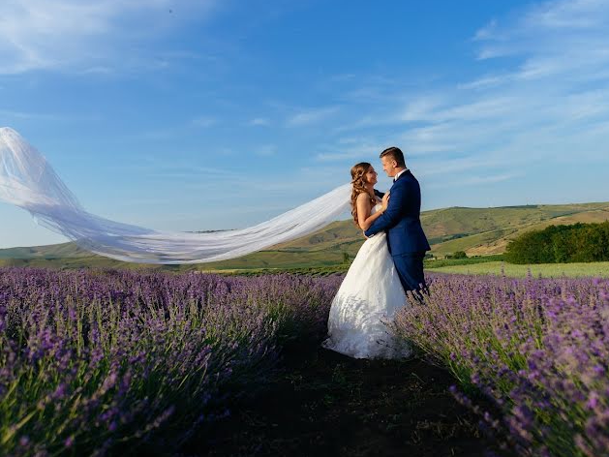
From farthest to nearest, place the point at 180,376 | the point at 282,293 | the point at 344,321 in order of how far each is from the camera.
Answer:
the point at 282,293, the point at 344,321, the point at 180,376

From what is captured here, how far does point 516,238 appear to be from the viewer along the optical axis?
2403 centimetres

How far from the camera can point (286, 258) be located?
20962 mm

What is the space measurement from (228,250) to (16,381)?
4.25 metres

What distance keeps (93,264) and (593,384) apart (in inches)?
339

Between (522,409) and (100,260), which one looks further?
(100,260)

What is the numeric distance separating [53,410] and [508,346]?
7.14 ft

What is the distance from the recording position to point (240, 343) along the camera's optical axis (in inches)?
141

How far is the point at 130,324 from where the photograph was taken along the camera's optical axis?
3315mm

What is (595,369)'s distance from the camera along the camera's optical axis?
1.59 m

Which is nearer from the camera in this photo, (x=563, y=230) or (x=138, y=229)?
(x=138, y=229)

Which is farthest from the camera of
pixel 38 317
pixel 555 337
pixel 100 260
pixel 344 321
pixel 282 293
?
pixel 100 260

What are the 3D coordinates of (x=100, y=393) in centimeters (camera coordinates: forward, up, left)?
(186, -55, 68)

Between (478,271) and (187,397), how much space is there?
1180 centimetres

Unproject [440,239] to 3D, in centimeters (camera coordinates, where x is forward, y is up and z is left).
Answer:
(6814, -147, -1777)

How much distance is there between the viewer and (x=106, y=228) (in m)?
5.61

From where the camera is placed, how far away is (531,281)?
13.8 feet

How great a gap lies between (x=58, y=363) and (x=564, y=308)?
7.43 ft

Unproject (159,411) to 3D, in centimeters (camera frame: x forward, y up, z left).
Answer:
(249, -83, 65)

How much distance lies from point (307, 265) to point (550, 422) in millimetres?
15684

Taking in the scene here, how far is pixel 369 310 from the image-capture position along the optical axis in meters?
4.89

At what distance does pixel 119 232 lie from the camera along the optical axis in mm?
5665

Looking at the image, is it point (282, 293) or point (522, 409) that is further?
point (282, 293)
